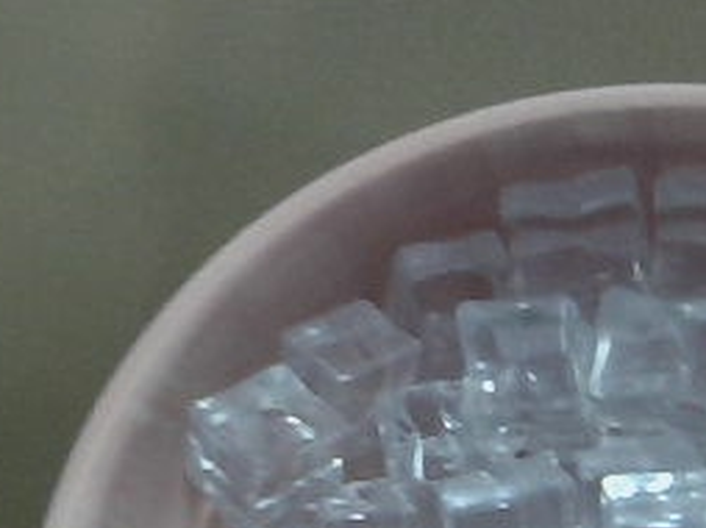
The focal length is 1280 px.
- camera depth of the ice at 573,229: 23.4 cm
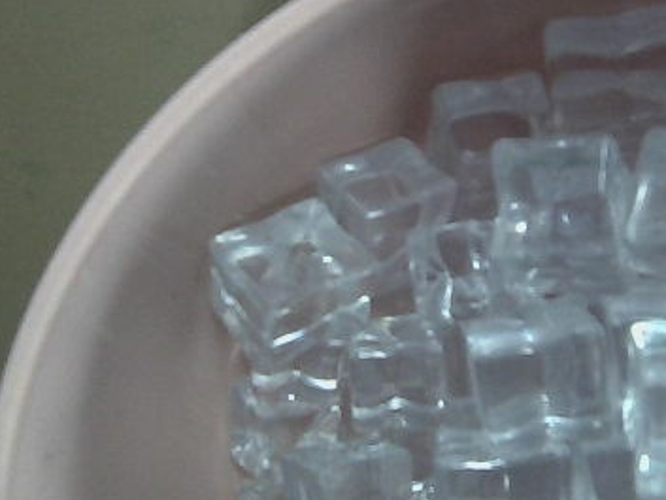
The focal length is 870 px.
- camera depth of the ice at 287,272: 16.6 cm
